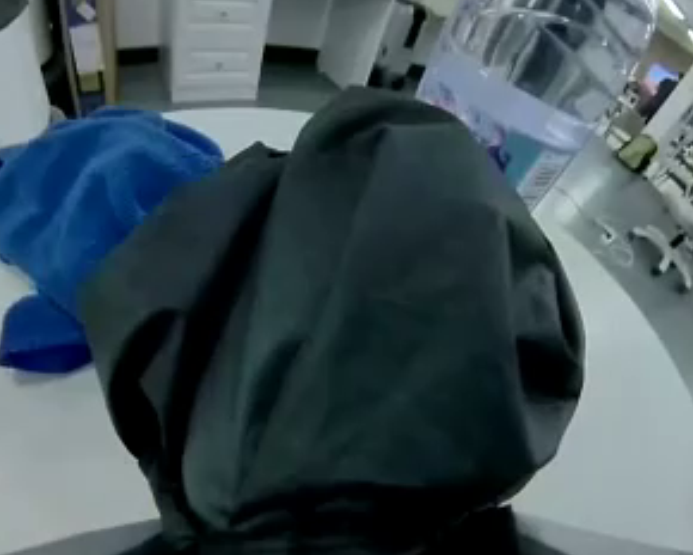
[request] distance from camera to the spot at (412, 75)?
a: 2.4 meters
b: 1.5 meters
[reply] a
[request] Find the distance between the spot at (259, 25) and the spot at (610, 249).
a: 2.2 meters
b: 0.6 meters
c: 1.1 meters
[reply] a
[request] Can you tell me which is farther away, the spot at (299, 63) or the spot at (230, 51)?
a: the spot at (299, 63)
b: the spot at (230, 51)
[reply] a
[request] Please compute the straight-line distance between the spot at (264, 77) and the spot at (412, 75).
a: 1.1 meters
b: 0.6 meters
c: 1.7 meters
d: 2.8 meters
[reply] a
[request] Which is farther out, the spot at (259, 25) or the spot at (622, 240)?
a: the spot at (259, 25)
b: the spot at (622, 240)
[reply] b
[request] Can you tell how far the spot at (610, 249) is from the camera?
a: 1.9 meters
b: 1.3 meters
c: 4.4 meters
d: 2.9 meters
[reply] a
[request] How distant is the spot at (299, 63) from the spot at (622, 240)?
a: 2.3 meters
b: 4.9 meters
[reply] a
